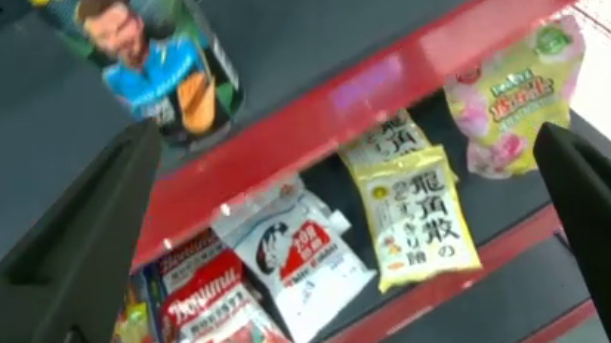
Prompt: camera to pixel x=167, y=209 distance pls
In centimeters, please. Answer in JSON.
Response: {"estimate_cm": 29.5}

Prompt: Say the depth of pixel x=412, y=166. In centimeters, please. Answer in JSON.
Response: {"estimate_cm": 70.4}

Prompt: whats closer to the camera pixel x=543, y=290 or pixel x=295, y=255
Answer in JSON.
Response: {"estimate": "pixel x=295, y=255"}

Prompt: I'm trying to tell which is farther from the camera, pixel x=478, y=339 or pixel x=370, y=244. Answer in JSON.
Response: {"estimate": "pixel x=478, y=339"}

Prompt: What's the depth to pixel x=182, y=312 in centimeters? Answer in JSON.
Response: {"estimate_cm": 66.7}

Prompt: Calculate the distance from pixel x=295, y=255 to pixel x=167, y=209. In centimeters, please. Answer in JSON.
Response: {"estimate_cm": 38.1}

